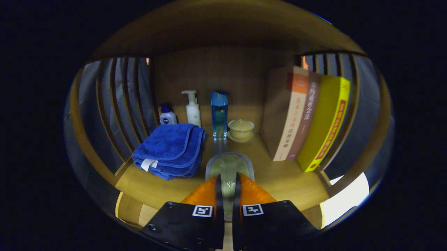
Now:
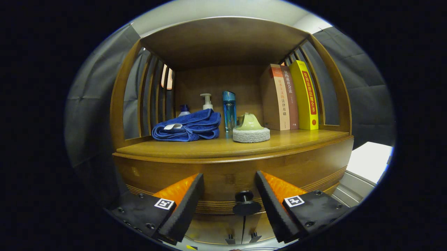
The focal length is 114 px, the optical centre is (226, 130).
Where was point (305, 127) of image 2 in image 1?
[302, 165]
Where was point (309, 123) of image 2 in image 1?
[307, 166]
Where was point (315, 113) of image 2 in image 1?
[321, 157]
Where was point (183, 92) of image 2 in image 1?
[163, 84]
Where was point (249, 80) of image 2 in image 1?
[254, 72]
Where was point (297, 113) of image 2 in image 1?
[301, 145]
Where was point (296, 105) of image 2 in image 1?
[305, 135]
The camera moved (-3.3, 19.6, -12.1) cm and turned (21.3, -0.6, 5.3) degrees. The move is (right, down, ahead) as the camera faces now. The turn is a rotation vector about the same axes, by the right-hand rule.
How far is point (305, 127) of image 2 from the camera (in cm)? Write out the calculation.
Same point in image 1: (302, 165)
Lens distortion: too large to triangulate
Depth: about 32.3 cm
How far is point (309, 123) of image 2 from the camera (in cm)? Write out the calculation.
Same point in image 1: (307, 166)
Lens distortion: too large to triangulate
Depth: about 30.4 cm
